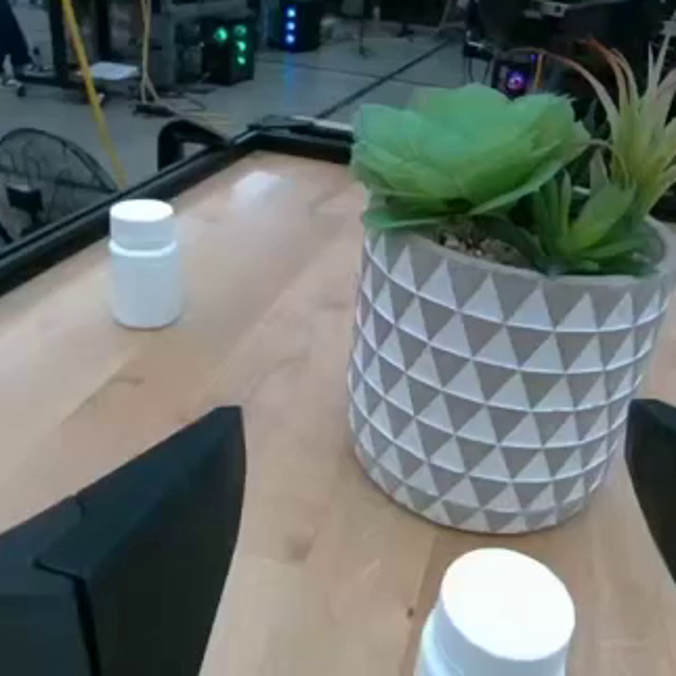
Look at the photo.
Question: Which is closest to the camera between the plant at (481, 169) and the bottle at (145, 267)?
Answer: the plant

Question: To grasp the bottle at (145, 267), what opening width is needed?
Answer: 0.037 m

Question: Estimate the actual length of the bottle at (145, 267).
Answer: 0.076 m

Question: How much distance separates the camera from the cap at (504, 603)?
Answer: 0.180 m

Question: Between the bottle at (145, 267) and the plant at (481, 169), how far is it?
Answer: 0.224 m

